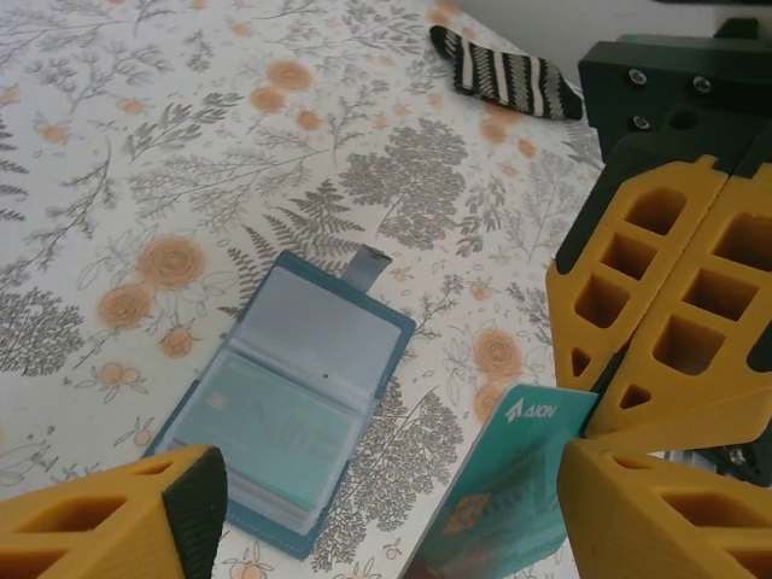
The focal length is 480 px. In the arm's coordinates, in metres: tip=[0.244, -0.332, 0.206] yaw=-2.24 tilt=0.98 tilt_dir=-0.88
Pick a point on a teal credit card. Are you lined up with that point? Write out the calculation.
Teal credit card: at (507, 495)
Spot straight below the gripper: (287, 521)
Error right in the image ≈ 0.024 m
Error up in the image ≈ -0.005 m, ignoring height (the point only appears above the landing spot because of the viewpoint)
Image right, in the arm's axes = (cos(yaw), sin(yaw)) = (cos(-2.24), sin(-2.24)) = (-0.620, -0.784)
Image up, in the arm's axes = (-sin(yaw), cos(yaw)) = (0.784, -0.620)
Move = error right × image right + error up × image up = 0.024 × (-0.620, -0.784) + (-0.005) × (0.784, -0.620) = (-0.019, -0.016) m
Goal = tip + move = (0.244, -0.332) + (-0.019, -0.016) = (0.225, -0.348) m
Length of the move = √((-0.019)² + (-0.016)²) = 0.025 m
Lined up (within 0.02 m)? 0.025 ≥ 0.02, so no
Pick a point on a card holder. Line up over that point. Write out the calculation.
Card holder: at (290, 398)
Spot straight below the gripper: (287, 521)
Error right in the image ≈ -0.005 m
Error up in the image ≈ 0.066 m
Image right, in the arm's axes = (cos(yaw), sin(yaw)) = (cos(-2.24), sin(-2.24)) = (-0.620, -0.784)
Image up, in the arm's axes = (-sin(yaw), cos(yaw)) = (0.784, -0.620)
Move = error right × image right + error up × image up = -0.005 × (-0.620, -0.784) + 0.066 × (0.784, -0.620) = (0.055, -0.037) m
Goal = tip + move = (0.244, -0.332) + (0.055, -0.037) = (0.299, -0.369) m
Length of the move = √(0.055² + (-0.037)²) = 0.066 m
Lined up to begin with (within 0.02 m)? 0.066 ≥ 0.02, so no
